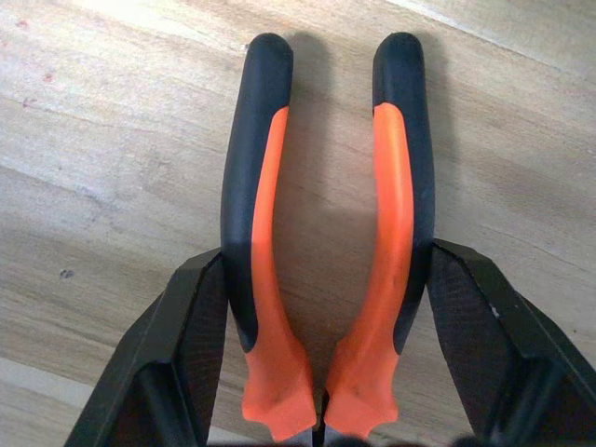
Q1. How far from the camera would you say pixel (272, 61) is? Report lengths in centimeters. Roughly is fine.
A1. 9 cm

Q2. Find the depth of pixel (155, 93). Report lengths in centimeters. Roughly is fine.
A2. 10 cm

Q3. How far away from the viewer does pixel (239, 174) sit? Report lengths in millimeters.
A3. 89 mm

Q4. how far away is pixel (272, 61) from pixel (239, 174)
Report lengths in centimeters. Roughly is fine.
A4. 3 cm

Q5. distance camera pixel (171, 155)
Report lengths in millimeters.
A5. 106 mm

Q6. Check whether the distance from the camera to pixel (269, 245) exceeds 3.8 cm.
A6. yep

